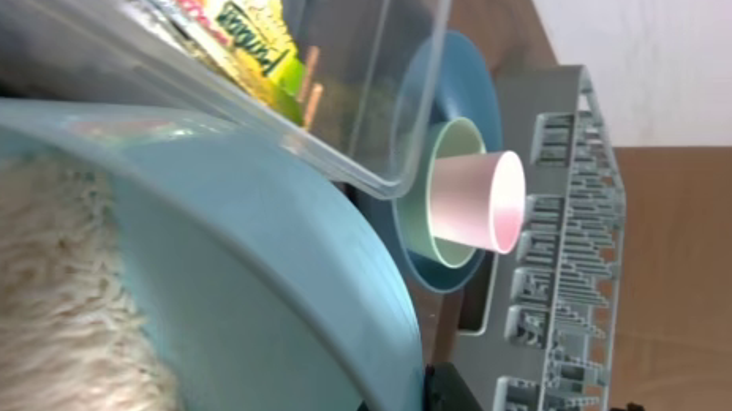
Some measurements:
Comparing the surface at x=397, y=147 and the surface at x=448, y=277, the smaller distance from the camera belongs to the surface at x=397, y=147.
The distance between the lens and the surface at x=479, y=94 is 45.2 centimetres.
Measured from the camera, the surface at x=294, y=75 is 27.2 centimetres away.
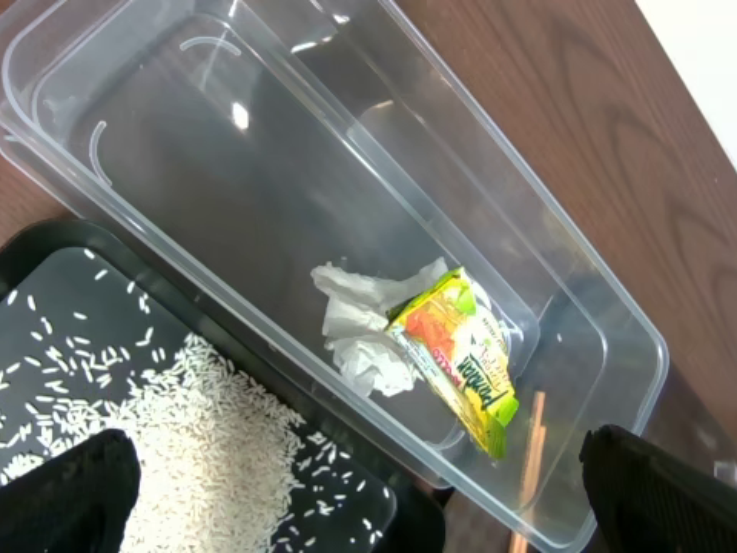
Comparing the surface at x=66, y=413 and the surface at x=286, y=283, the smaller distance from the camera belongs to the surface at x=66, y=413.
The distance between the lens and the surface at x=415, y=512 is 31.5 centimetres.
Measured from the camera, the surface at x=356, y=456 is 30.2 centimetres away.
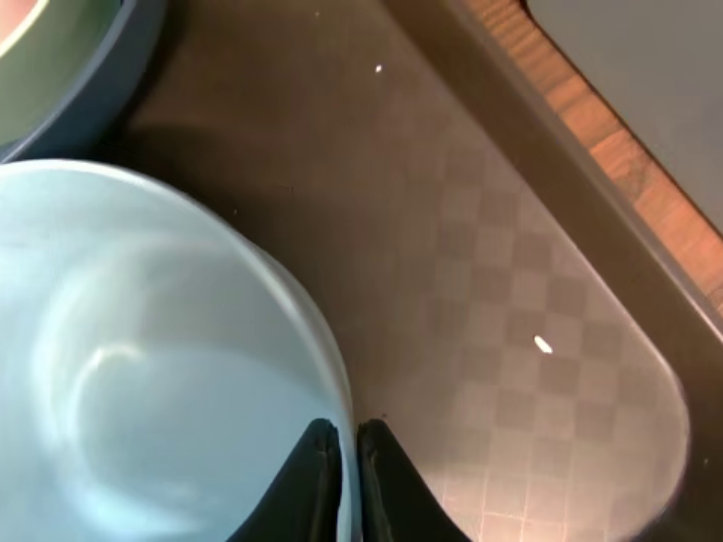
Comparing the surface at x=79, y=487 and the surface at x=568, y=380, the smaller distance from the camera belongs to the surface at x=79, y=487.
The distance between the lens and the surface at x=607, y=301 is 15.6 centimetres.
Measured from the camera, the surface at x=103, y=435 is 13.4 centimetres away.
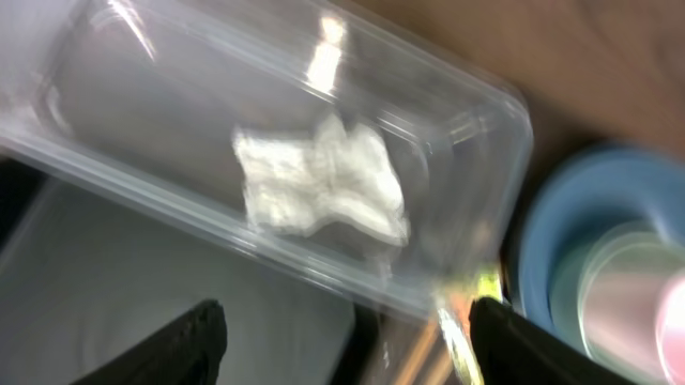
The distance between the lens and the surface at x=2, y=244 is 23.8 centimetres.
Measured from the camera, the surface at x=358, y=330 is 27.2 centimetres away.
